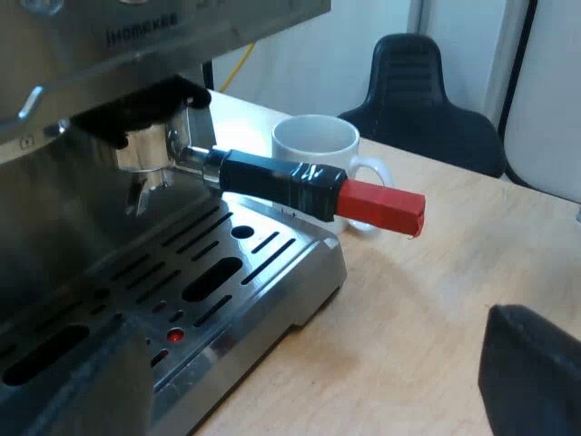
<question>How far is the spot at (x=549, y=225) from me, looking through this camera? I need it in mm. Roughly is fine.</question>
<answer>about 559 mm</answer>
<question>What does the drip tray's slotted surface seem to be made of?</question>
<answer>Shiny metal, likely stainless steel.</answer>
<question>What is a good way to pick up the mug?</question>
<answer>Grip it by its handle.</answer>
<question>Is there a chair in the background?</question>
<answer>Yes, a black chair is visible behind the table.</answer>
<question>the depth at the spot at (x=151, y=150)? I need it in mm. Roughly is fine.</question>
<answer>about 313 mm</answer>
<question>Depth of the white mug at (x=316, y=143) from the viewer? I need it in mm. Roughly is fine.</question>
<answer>about 544 mm</answer>
